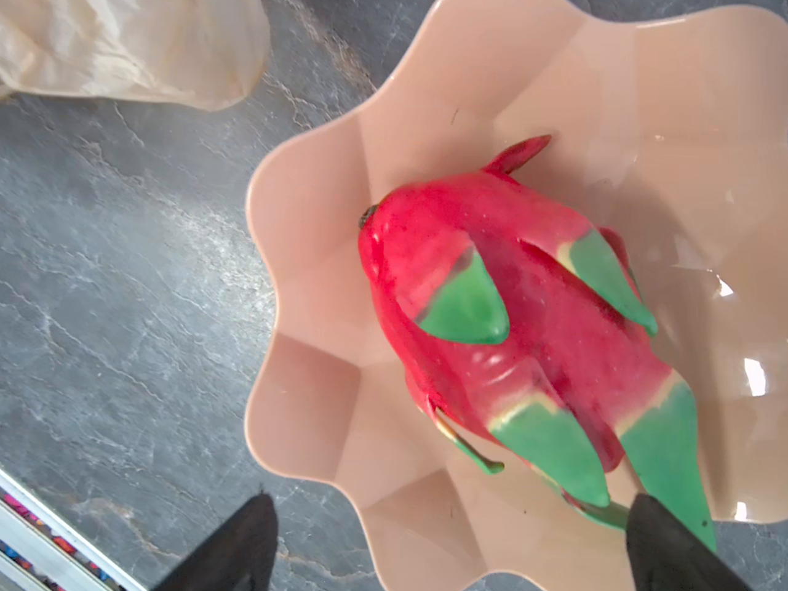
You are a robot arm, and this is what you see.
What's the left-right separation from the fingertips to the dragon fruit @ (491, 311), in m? Just about 0.013 m right.
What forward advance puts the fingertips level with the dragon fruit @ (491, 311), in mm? I'd say 35 mm.
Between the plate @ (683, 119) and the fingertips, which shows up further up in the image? In the image, the plate @ (683, 119) appears further up.
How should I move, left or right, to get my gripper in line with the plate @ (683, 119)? Right for the plate @ (683, 119).
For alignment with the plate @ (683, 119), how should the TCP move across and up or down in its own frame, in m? It's 0.096 m right and 0.068 m up.
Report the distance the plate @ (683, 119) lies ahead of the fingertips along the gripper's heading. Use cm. Around 11.4 cm to go.
